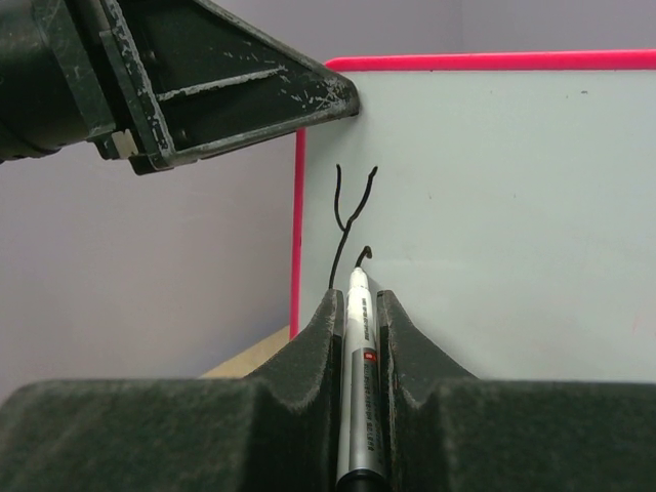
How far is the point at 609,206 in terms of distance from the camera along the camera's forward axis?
142 mm

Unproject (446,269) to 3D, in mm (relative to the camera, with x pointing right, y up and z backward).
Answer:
(51, -10, -186)

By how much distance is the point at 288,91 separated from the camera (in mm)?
188

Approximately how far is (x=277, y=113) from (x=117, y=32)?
2.45 inches

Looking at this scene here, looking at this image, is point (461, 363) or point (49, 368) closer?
point (461, 363)

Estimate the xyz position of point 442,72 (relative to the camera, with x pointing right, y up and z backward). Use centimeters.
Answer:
(4.5, 6.8, -17.2)

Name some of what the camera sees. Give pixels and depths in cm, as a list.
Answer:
- silver-white marker (359, 338): 11.4 cm
- board (580, 226): 14.9 cm

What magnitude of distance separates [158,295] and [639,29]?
2.007ft

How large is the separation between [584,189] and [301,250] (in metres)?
0.14

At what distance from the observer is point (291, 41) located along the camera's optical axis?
52.6cm

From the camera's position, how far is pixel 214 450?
0.109ft

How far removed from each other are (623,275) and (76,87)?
20.5cm

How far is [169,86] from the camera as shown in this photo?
17.9 centimetres

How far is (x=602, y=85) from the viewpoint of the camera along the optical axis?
0.14m

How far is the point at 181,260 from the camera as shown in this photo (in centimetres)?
57.0

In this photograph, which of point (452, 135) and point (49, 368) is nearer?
point (452, 135)

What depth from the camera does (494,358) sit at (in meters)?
0.18

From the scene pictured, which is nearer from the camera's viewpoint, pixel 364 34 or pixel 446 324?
pixel 446 324
